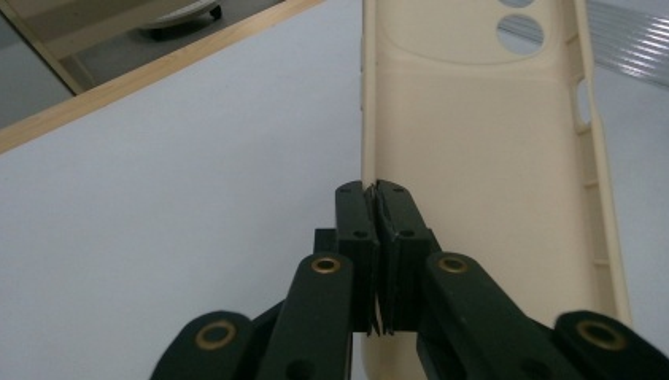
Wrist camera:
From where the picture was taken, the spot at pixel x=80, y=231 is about 0.247 m away.
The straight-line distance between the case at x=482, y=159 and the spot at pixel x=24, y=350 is 0.261 m.
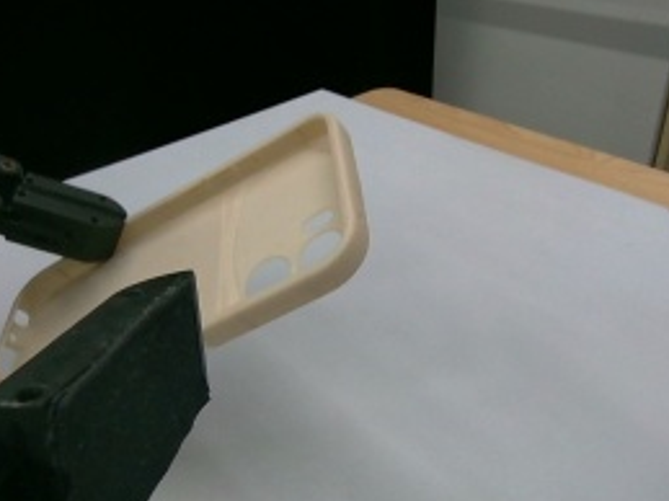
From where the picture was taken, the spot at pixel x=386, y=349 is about 0.306 m away.
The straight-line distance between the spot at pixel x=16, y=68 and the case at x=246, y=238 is 1.047 m.
